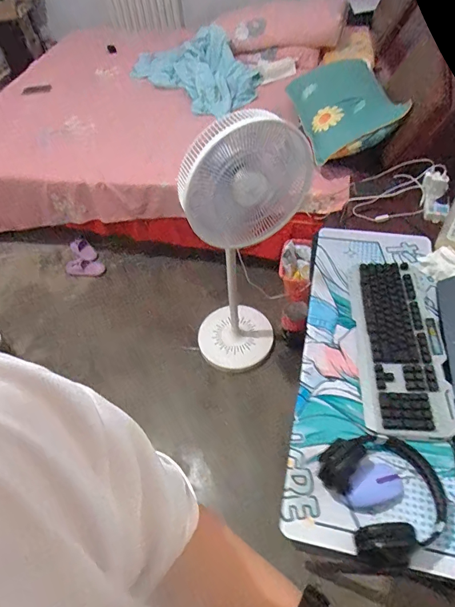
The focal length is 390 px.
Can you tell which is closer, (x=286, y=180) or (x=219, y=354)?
(x=286, y=180)

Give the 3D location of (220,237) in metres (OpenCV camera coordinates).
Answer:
(-0.020, -0.201, 1.198)

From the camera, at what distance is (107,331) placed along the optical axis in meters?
2.067

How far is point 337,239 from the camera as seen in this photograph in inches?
43.31

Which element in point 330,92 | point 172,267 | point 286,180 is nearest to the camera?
point 286,180

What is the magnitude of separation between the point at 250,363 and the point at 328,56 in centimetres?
175.0

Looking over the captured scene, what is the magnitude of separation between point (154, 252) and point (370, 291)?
1.361 m

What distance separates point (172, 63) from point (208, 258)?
1.179m

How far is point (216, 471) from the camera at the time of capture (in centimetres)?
161.4

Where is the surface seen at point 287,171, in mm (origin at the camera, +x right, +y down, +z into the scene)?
(164, -363, 1083)

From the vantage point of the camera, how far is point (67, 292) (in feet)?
7.135

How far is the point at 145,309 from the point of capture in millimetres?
2013

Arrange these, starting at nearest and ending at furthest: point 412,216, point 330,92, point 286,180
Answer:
point 286,180 < point 412,216 < point 330,92

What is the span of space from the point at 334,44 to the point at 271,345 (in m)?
1.727

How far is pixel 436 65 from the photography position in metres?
1.367

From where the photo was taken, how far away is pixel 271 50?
7.128 feet

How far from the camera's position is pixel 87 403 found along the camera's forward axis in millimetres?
179

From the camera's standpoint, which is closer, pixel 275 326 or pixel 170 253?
pixel 275 326

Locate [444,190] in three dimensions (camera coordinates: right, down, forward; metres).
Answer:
(0.713, -0.371, 1.294)

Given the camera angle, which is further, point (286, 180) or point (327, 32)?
point (327, 32)

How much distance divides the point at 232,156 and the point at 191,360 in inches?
42.08

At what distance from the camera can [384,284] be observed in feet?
3.159

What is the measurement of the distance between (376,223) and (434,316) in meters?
0.518
